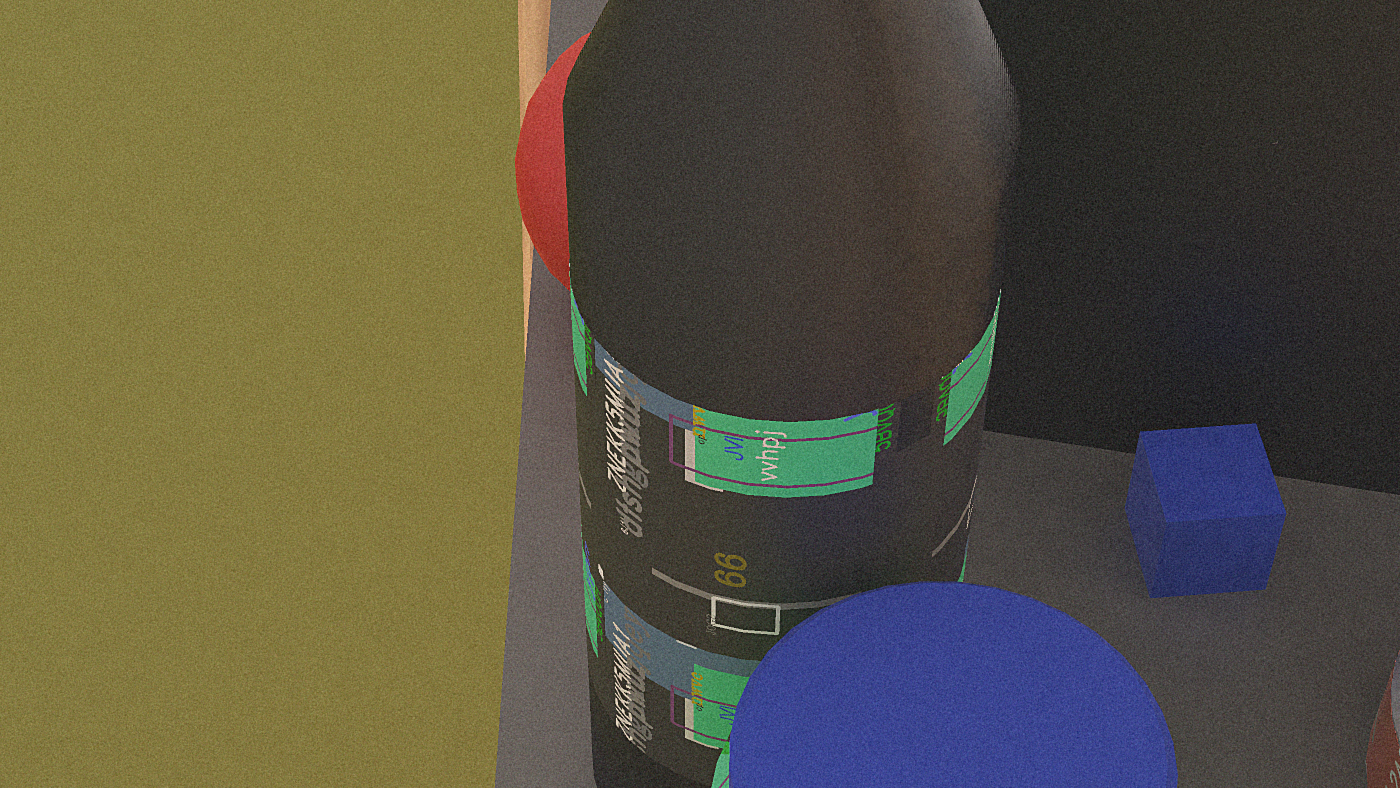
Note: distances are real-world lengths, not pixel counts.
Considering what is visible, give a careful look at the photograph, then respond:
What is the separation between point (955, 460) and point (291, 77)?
4.994ft

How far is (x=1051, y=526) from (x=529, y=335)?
0.141 meters

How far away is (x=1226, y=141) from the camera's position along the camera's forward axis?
21.15 inches

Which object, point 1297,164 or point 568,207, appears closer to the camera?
point 568,207

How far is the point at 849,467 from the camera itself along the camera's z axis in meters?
0.428

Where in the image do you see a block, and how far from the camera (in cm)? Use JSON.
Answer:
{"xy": [1204, 510], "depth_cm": 56.5}

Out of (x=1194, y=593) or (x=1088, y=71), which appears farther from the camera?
(x=1194, y=593)

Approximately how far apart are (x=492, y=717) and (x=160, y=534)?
0.855 feet

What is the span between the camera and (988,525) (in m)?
0.597

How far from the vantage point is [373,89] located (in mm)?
1897

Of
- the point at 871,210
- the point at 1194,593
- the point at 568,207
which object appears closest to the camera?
the point at 871,210

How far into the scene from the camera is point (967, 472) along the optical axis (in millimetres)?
458

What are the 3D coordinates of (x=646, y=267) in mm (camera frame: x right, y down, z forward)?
(-9, -20, 403)

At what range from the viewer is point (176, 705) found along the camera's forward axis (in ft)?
4.957

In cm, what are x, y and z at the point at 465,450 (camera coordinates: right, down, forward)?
(-15.4, 3.7, 165.1)

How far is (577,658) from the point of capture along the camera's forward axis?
57.0cm

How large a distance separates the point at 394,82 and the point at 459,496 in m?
0.418

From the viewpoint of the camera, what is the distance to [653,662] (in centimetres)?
47.9
